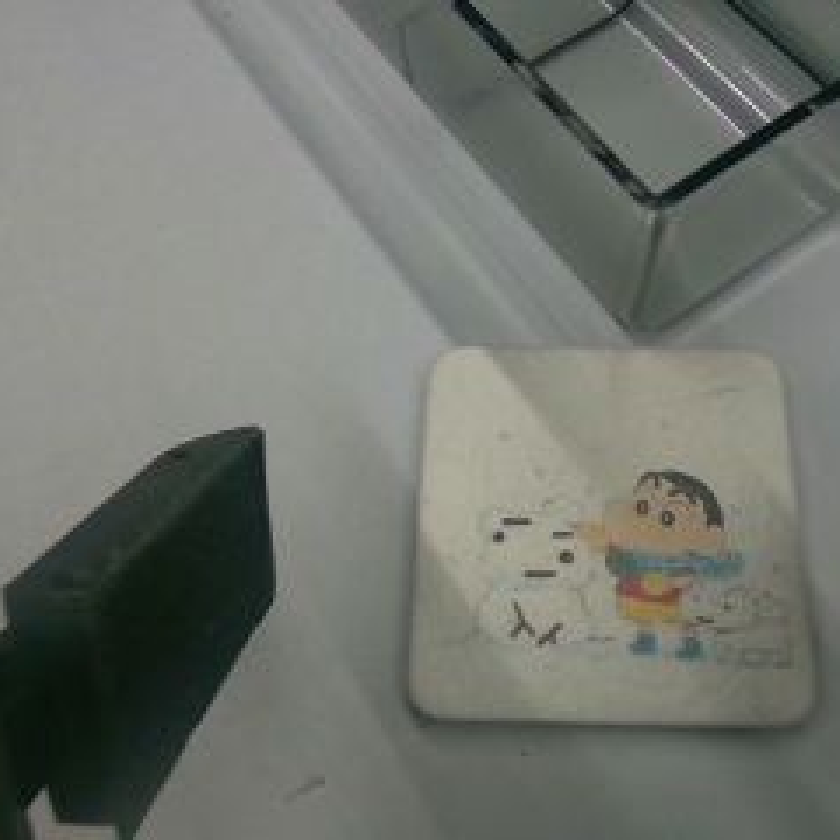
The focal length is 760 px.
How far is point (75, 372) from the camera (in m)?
0.14
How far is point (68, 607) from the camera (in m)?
0.06
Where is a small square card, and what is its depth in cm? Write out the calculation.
Position in the image: (614, 603)
Opposite edges: (420, 532), (794, 540)
Apparent size = √((794 − 420)² + (540 − 532)²) = 374 px
True size ≈ 5.8 cm
Distance = focal length × true size / apparent size = 760 × 5.8 / 374 = 11.8 cm
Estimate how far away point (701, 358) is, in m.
0.13
